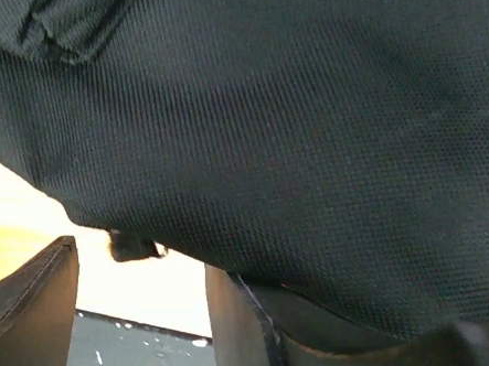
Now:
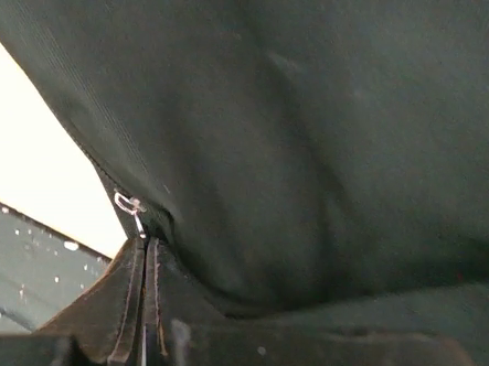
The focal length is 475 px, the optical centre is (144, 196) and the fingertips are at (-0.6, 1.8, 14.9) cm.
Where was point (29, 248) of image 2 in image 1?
[163, 355]
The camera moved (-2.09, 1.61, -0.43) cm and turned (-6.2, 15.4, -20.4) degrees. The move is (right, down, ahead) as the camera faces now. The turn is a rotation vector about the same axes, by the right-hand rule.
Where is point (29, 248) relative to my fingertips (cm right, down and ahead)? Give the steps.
Same point in image 1: (163, 355)
Lens distortion: small
Corrected for the turn = (163, 355) rotated by (6.2, -15.4, 20.4) degrees = (-12, 279)
Parallax in x = -12 - 29 = -41 px
Pixels from centre = -12 - 144 = -156 px
Depth = (focal length × move right - pixels from centre × move ahead) / parallax = (475 × (-2.09) - (-156) × (-0.43)) / (-41) = (-992.75 - 67.08) / (-41) = -1059.83 / (-41) = 25.8 cm
Right of the camera = (x - centre x) × depth / focal length = (29 - 144) × 25.8 / 475 = -6.2 cm
Down from the camera = (y - centre y) × depth / focal length = (248 - 196) × 25.8 / 475 = 2.8 cm
From the fingertips = (right, down, depth) - fingertips = (-6.2, 2.8, 25.8) - (-0.6, 1.8, 14.9) = (-5.6, 1.0, 10.9) cm
Between the fingers? no
